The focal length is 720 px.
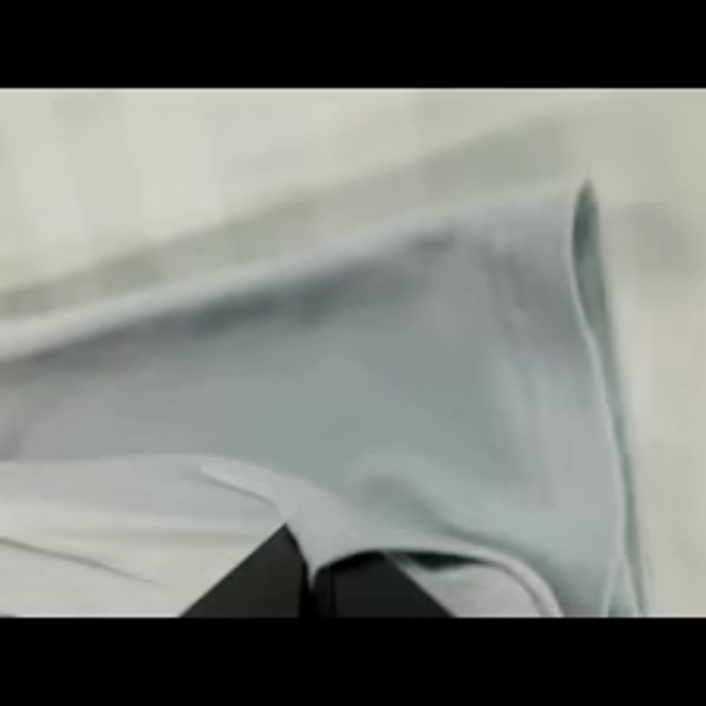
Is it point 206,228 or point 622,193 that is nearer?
point 622,193

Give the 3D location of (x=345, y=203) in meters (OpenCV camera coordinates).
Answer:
(0.012, -0.060, 0.231)

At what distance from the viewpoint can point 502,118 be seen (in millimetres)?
194

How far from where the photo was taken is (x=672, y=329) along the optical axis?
18.7cm

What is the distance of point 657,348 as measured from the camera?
191mm

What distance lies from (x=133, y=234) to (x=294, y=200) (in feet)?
0.269

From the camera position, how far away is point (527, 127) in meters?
0.191

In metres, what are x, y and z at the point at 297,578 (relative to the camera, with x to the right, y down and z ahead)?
(-0.002, 0.040, 0.154)

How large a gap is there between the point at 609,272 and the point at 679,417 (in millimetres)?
43

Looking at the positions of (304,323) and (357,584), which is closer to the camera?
(357,584)

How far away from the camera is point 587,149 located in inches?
7.26

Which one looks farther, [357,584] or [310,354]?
[310,354]

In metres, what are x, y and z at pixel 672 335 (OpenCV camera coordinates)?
(0.095, -0.015, 0.188)

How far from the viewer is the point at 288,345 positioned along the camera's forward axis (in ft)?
0.809

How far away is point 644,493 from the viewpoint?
206 mm

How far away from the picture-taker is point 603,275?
19.3 centimetres

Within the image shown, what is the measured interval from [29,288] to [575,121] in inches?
9.85

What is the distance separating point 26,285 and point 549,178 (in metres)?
0.244

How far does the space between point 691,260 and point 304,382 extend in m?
0.122

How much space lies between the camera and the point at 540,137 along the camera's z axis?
19.0cm

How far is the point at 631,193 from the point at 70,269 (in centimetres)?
23.0
